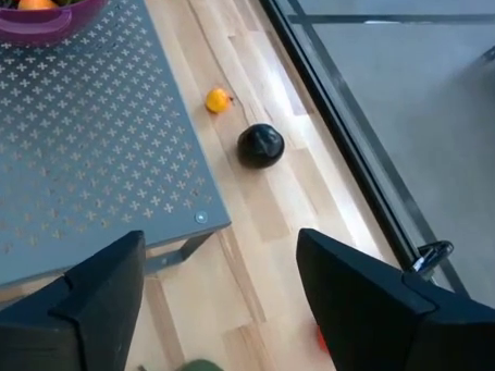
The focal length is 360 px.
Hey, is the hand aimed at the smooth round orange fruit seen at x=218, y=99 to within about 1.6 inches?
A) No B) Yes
B
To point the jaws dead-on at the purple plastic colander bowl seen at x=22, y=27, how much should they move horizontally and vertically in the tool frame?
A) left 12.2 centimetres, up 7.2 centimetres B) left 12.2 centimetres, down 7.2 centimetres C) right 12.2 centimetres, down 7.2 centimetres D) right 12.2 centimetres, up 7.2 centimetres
A
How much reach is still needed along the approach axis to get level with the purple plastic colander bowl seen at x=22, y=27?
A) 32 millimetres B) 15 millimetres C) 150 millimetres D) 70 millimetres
C
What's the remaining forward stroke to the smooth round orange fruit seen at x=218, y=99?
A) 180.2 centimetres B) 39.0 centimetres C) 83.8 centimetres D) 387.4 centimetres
B
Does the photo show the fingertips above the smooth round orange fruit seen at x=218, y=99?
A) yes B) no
B
